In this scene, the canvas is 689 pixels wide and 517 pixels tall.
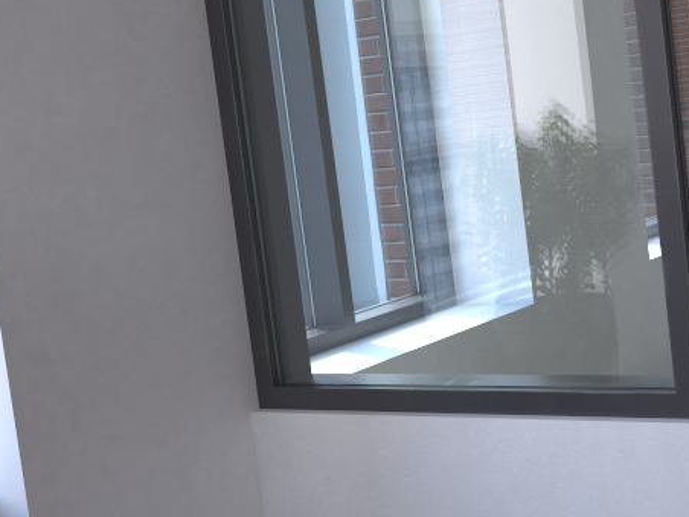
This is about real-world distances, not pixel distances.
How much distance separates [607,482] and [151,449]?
1134mm

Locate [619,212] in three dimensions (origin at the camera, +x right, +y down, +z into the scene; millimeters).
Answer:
(618, -103, 2996)

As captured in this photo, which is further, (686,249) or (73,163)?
(73,163)

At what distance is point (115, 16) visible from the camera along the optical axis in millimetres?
3380

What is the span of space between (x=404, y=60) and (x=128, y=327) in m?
0.94

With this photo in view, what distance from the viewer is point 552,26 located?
9.95 feet

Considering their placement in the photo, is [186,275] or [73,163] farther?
[186,275]

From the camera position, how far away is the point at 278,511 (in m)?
3.69

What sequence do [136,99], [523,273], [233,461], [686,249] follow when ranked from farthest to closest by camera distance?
[233,461] → [136,99] → [523,273] → [686,249]

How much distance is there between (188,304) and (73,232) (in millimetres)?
407

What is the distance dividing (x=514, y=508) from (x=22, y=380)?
3.85 ft

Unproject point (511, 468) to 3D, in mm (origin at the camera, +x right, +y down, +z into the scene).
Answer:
(398, 502, 3207)

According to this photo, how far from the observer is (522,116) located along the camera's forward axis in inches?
123

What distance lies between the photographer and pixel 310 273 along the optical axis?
358 centimetres

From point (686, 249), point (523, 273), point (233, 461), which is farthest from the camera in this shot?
point (233, 461)

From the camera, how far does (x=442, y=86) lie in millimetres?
3238

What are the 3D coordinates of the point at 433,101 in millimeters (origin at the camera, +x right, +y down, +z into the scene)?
(216, -380, 3260)

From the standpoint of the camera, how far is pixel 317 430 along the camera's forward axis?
3.56 meters

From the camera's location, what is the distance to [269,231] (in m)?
3.64

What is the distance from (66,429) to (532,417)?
3.56 ft

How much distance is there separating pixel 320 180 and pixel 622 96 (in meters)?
0.89

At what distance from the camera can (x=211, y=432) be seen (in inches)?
141

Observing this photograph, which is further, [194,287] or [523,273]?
[194,287]
